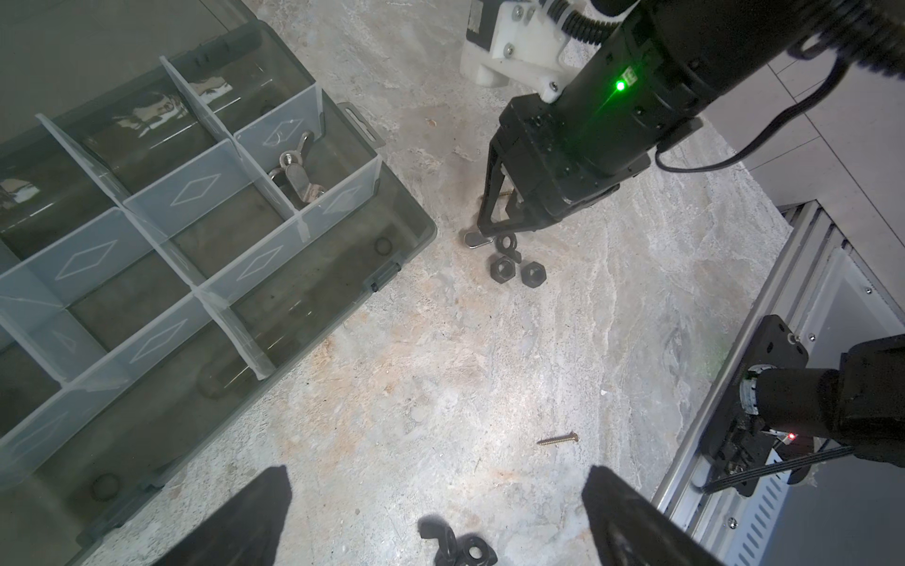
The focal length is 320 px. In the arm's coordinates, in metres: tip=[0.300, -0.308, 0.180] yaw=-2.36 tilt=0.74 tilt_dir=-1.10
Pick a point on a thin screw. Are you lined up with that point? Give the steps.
Thin screw: at (570, 437)
Going straight down, the gripper lands at: (377, 419)
Offset right in the picture ≈ 0.179 m
Offset up in the picture ≈ -0.021 m
Picture right, in the arm's axes = (cos(yaw), sin(yaw)) = (cos(-2.36), sin(-2.36)) = (-0.710, -0.704)
Picture up, in the arm's axes = (-sin(yaw), cos(yaw)) = (0.704, -0.710)
Move = offset right × picture right + offset up × picture up = 0.179 × (-0.710, -0.704) + (-0.021) × (0.704, -0.710) = (-0.142, -0.111) m
Goal = tip + move = (0.300, -0.308) + (-0.142, -0.111) = (0.158, -0.419) m
Distance to move = √((-0.142)² + (-0.111)²) = 0.180 m
Lined up (within 0.02 m)? 0.180 ≥ 0.02, so no
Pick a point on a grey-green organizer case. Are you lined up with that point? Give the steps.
Grey-green organizer case: at (139, 378)
Going straight down, the gripper lands at: (377, 419)
Offset right in the picture ≈ -0.162 m
Offset up in the picture ≈ 0.031 m
Picture right, in the arm's axes = (cos(yaw), sin(yaw)) = (cos(-2.36), sin(-2.36)) = (-0.710, -0.704)
Picture up, in the arm's axes = (-sin(yaw), cos(yaw)) = (0.704, -0.710)
Move = offset right × picture right + offset up × picture up = -0.162 × (-0.710, -0.704) + 0.031 × (0.704, -0.710) = (0.137, 0.092) m
Goal = tip + move = (0.300, -0.308) + (0.137, 0.092) = (0.437, -0.216) m
Distance to move = √(0.137² + 0.092²) = 0.165 m
Lined up (within 0.02 m)? 0.165 ≥ 0.02, so no
